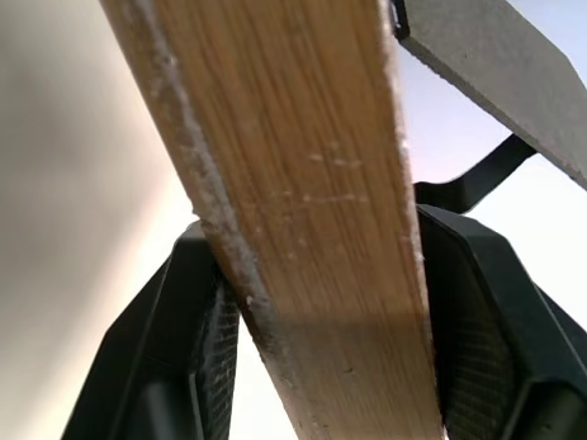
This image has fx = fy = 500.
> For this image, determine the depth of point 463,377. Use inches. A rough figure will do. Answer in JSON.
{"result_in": 3}
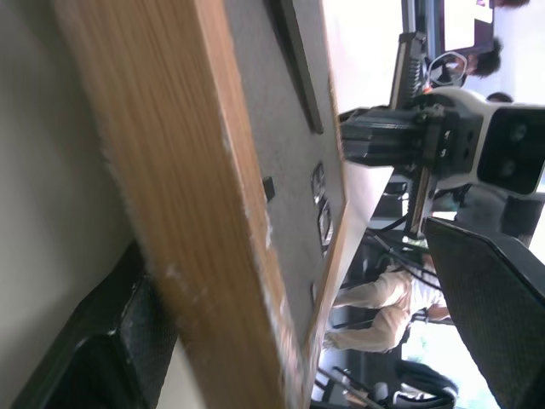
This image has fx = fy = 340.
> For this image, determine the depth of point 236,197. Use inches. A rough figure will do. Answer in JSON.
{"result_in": 2}
